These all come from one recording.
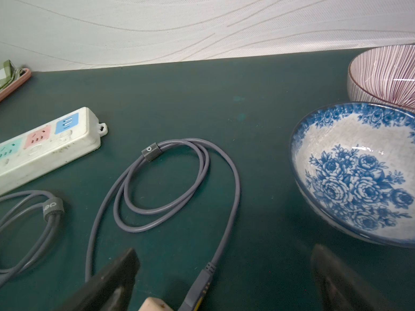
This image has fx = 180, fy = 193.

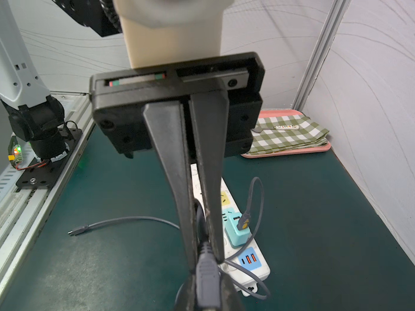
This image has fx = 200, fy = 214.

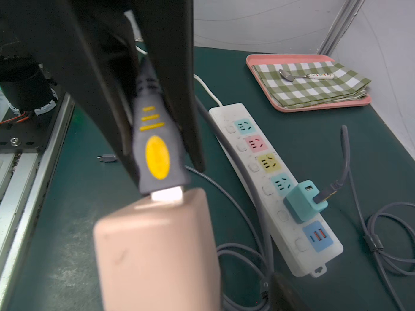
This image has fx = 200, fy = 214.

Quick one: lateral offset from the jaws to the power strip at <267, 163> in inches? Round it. About 4in to the right, I think.
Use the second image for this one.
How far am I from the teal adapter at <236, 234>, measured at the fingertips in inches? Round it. The fingertips are 10in from the teal adapter at <236, 234>.
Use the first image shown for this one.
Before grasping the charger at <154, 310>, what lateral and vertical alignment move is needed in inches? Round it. Needs 2in to the left and 2in down to point at the charger at <154, 310>.
